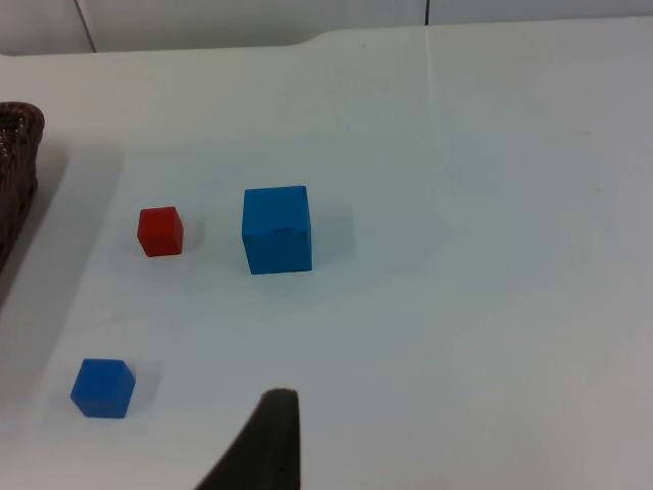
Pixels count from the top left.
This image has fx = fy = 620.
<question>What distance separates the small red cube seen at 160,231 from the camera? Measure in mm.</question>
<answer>Around 501 mm.</answer>
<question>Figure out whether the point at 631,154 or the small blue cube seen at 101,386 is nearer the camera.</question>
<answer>That would be the small blue cube seen at 101,386.</answer>
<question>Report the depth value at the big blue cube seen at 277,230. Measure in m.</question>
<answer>0.464 m from the camera.</answer>
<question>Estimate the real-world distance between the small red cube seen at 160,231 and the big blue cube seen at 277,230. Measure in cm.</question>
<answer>10.3 cm or so.</answer>
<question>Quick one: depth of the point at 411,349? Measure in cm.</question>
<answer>About 44.8 cm from the camera.</answer>
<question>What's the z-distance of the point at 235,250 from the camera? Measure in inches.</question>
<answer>Approximately 20.5 in.</answer>
